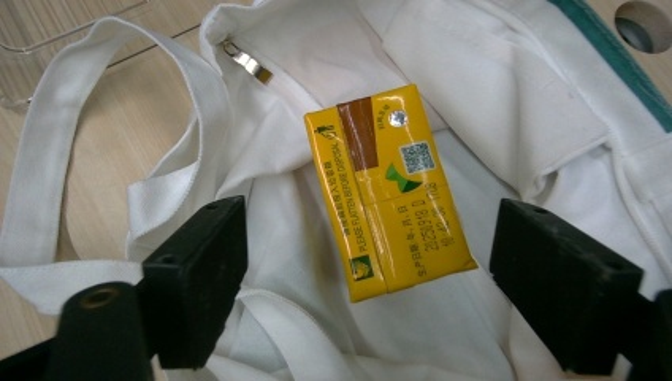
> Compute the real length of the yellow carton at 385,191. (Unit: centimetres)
6.2cm
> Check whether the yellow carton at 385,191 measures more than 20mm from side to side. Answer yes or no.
yes
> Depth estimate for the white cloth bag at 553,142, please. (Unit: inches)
6.7in
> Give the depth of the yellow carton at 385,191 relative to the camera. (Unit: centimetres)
10.8cm
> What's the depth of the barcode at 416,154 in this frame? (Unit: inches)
4.3in
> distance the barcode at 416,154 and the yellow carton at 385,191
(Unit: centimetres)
1.5cm
